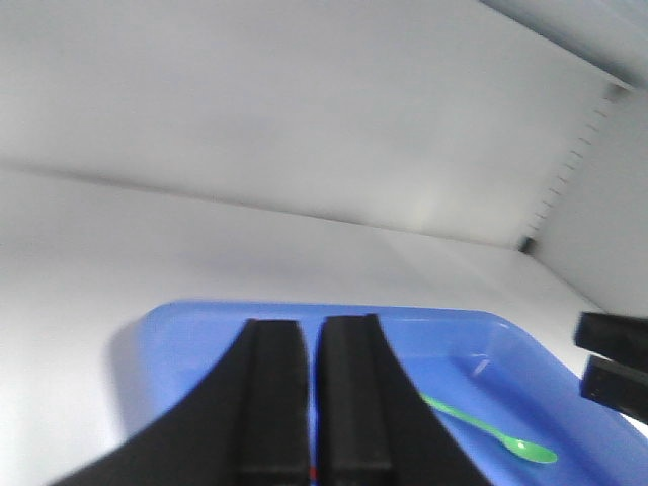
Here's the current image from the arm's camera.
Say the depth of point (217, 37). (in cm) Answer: Looks like 41 centimeters.
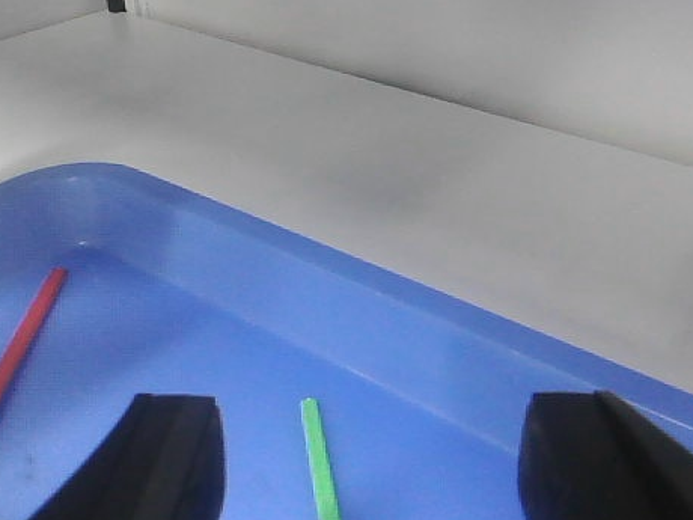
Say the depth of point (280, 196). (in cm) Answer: Looks like 35 centimeters.
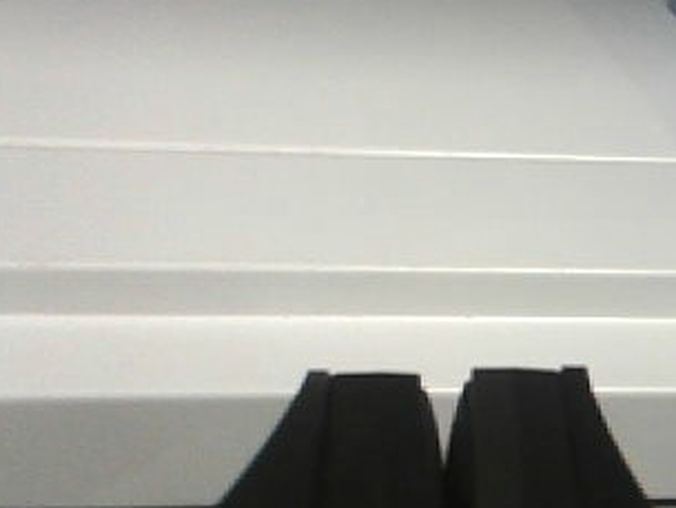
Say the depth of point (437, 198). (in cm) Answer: Looks like 24 centimeters.
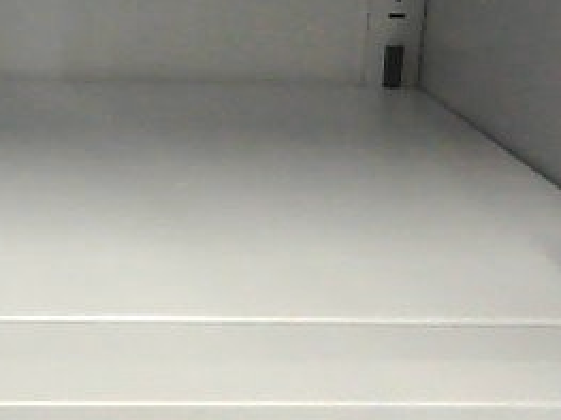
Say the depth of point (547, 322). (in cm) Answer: Looks like 30 centimeters.
